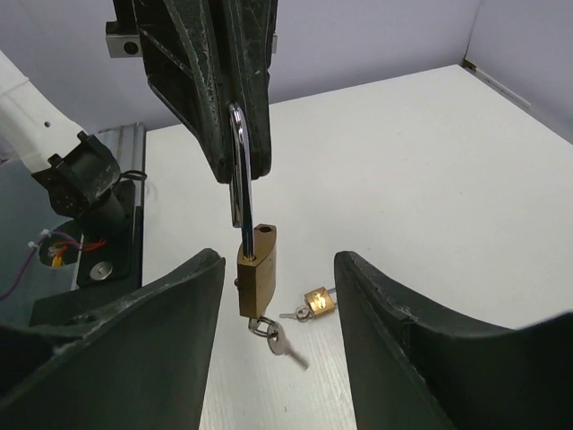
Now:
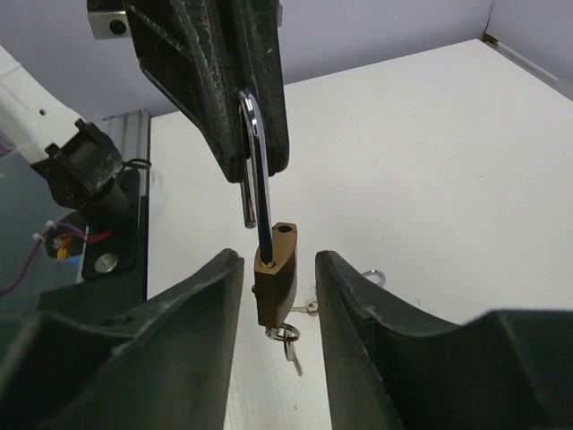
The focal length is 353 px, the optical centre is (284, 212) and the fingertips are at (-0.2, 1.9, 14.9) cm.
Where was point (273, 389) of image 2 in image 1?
[264, 392]
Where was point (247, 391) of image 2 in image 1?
[238, 395]
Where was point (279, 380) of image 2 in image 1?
[270, 383]
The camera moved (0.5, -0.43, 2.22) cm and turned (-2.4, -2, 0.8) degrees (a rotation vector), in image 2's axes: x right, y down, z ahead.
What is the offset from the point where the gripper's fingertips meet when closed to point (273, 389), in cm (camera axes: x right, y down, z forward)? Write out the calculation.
Match in image 1: (264, 392)
Lens distortion: small
With the camera's turn undone = (264, 392) rotated by (2.4, 2, -0.8) degrees = (279, 374)
Parallax in y = 374 − 389 = -15 px
Pixels from centre = 374 − 212 = 162 px
Depth = (focal length × move down − pixels from centre × move ahead) ÷ parallax = (353 × (-0.43) − 162 × 2.22) ÷ (-15) = (-151.79 − 359.64) ÷ (-15) = -511.43 ÷ (-15) = 34.1 cm
Right of the camera ≈ -1.0 cm
Down from the camera ≈ 17.3 cm
From the fingertips = (right, down, depth) − fingertips = (-1.0, 17.3, 34.1) − (-0.2, 1.9, 14.9) = (-0.8, 15.4, 19.2) cm
If I closed now, would that point be between the fingertips? no
